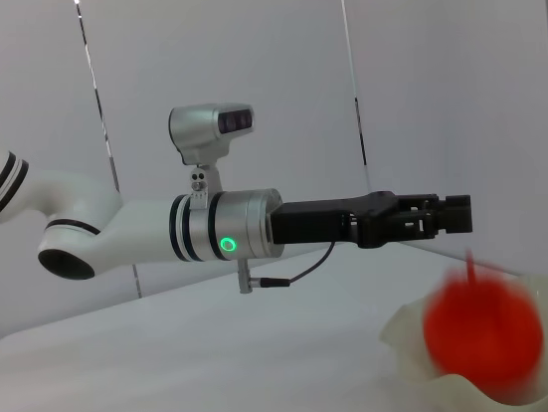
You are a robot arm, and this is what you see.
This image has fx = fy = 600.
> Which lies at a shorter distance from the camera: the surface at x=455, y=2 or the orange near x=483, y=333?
orange near x=483, y=333
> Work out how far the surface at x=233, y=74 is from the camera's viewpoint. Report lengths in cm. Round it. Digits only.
92
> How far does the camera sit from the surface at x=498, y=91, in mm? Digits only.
693
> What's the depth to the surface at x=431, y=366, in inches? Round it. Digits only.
19
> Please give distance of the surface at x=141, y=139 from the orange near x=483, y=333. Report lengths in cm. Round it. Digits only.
59
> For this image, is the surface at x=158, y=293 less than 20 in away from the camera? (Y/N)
N
